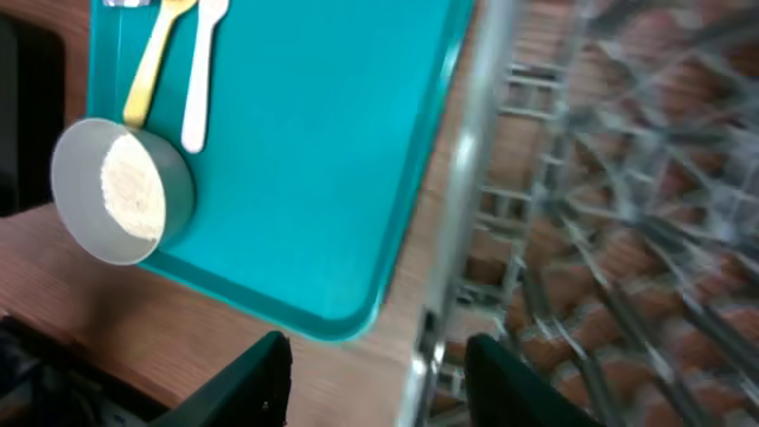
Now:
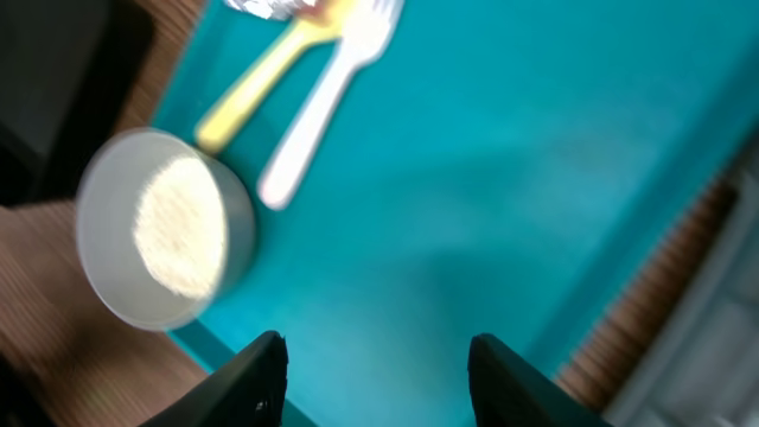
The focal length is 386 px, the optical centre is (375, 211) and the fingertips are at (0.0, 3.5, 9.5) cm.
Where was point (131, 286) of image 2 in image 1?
[114, 243]
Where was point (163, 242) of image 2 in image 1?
[127, 205]
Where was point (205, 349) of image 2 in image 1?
[184, 272]
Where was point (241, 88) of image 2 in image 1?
[141, 67]
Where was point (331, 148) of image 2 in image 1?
[221, 93]
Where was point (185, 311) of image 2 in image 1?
[155, 246]
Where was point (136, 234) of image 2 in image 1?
[107, 205]
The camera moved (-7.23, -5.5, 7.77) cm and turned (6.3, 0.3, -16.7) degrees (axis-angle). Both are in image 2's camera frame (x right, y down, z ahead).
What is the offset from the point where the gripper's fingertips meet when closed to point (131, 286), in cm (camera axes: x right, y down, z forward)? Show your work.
In image 1: (114, 243)
Lens distortion: small
With the camera's turn undone = (114, 243) rotated by (-6.3, -0.3, 16.7) degrees = (106, 208)
Disparity in y = 208 - 286 = -78 px
Pixels from centre = 208 - 211 = -3 px
Depth = (focal length * move down - pixels from centre * move ahead) / disparity = (386 * (-5.5) - (-3) * 7.77) / (-78) = (-2123 - (-23.31)) / (-78) = -2099.69 / (-78) = 26.9 cm
Right of the camera ~ -17.2 cm
Down from the camera ~ 5.3 cm
From the fingertips = (right, down, depth) - fingertips = (-17.2, 5.3, 26.9) - (0.0, 3.5, 9.5) = (-17.2, 1.8, 17.4) cm
Would the fingertips close on that exact spot? no
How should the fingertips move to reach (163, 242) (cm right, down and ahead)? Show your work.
In image 1: (127, 205)
Lens distortion: small
With the camera's turn undone = (127, 205) rotated by (-6.3, -0.3, 16.7) degrees = (132, 176)
Disparity in y = 176 - 242 = -66 px
Pixels from centre = 176 - 211 = -35 px
Depth = (focal length * move down - pixels from centre * move ahead) / disparity = (386 * (-5.5) - (-35) * 7.77) / (-66) = (-2123 - (-271.95)) / (-66) = -1851.05 / (-66) = 28.0 cm
Right of the camera ~ -15.6 cm
Down from the camera ~ 2.3 cm
From the fingertips = (right, down, depth) - fingertips = (-15.6, 2.3, 28.0) - (0.0, 3.5, 9.5) = (-15.6, -1.2, 18.5) cm
Would the fingertips close on that exact spot? no
